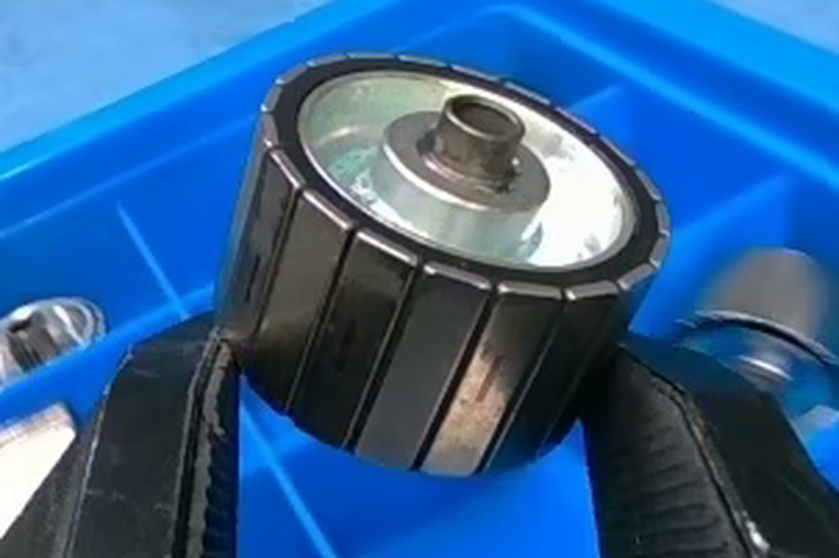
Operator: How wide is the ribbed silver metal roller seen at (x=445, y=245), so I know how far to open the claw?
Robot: 3.2 cm
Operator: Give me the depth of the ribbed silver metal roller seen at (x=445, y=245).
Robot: 8.3 cm
